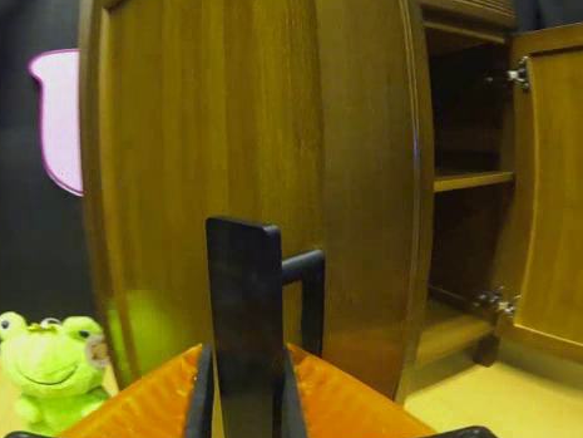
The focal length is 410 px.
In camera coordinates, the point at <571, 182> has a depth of 41.0 centimeters.
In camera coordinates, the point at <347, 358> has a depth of 13.6 centimeters.
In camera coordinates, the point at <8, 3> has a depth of 44.9 centimeters.
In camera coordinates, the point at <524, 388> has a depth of 51.6 centimeters.
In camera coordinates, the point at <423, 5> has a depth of 36.7 centimeters.
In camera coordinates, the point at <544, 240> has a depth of 46.5 centimeters.
